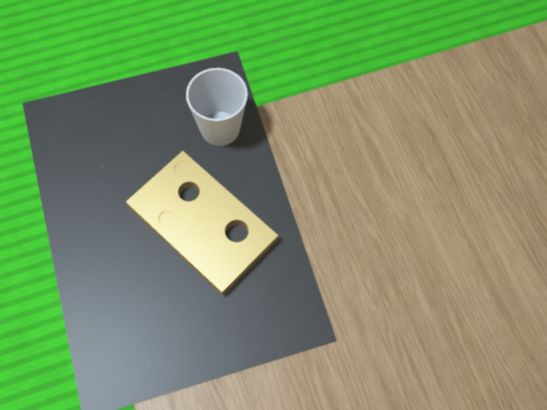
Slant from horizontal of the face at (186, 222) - 0°
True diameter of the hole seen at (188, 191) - 34 millimeters
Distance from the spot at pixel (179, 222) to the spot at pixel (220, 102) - 212 millimeters
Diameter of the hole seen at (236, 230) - 36 millimeters
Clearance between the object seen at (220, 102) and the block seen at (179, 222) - 42 millimeters
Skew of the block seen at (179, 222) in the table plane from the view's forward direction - 51°
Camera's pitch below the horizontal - 68°
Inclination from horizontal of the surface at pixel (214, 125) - 83°
